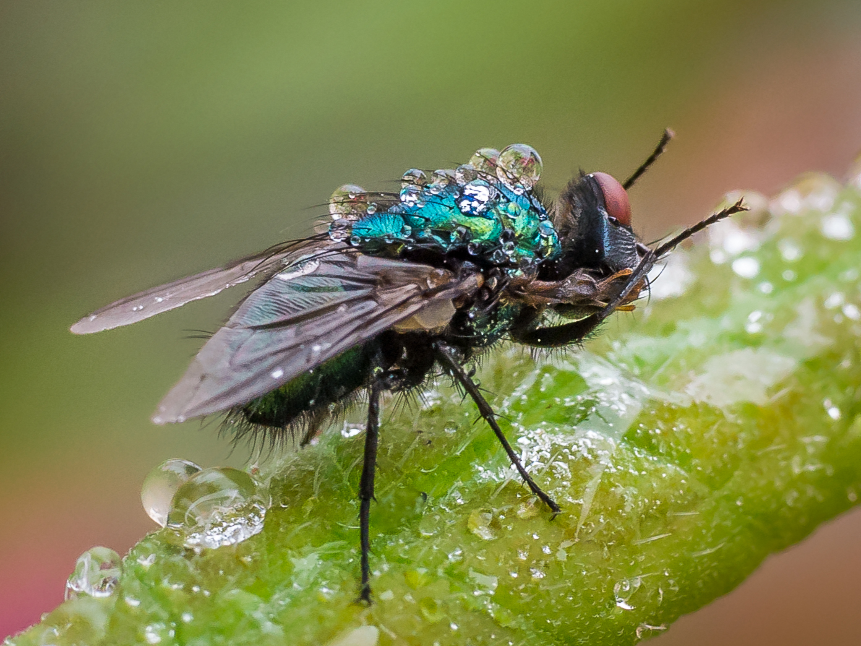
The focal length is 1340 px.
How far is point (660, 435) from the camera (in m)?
0.023
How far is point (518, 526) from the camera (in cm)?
2.2
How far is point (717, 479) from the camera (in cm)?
2.3
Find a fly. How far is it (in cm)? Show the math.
Pixel: (407, 301)
Edges: (154, 414), (738, 202)
Span in pixels = √((738 - 154)² + (414 - 202)²) = 621 px
True span ≈ 1.2 cm
Distance = focal length · true span / span in pixels = 1340 · 1.2 / 621 = 2.6 cm
